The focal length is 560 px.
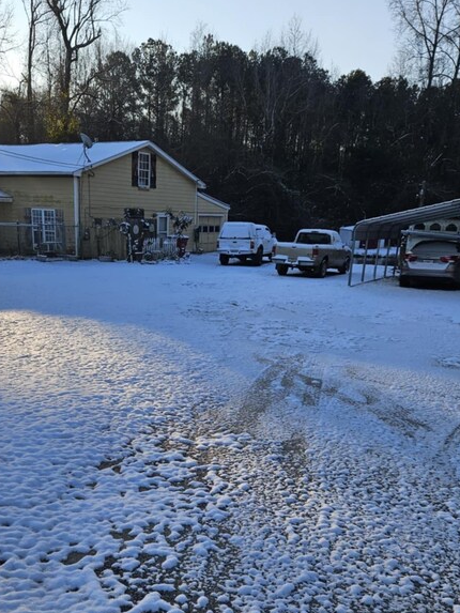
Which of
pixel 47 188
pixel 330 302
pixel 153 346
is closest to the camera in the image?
pixel 153 346

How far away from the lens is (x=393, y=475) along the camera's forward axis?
184 inches

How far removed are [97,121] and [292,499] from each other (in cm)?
4145

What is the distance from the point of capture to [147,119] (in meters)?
43.5

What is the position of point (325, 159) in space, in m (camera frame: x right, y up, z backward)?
(7.01, 10.65, -43.15)

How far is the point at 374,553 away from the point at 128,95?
145 feet

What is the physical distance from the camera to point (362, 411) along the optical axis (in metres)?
6.32

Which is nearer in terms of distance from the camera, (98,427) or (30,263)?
(98,427)

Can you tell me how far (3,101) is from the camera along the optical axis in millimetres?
40370

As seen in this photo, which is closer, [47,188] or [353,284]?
[353,284]

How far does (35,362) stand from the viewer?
7473 mm

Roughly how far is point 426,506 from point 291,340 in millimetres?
5933

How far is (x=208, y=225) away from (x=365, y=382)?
86.9 feet

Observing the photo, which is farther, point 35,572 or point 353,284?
point 353,284

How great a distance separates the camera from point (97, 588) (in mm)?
2990

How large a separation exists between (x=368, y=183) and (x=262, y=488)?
4018cm

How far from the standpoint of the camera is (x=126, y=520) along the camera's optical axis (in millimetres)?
3735

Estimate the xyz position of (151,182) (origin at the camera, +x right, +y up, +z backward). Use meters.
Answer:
(-3.83, 5.96, -28.10)

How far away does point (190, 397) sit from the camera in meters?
6.52

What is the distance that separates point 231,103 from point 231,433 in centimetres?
4232

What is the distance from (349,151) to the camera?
141ft

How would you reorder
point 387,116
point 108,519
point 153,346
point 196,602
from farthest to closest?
point 387,116
point 153,346
point 108,519
point 196,602

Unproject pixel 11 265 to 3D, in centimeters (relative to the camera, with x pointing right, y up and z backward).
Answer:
(-797, 145, -2060)
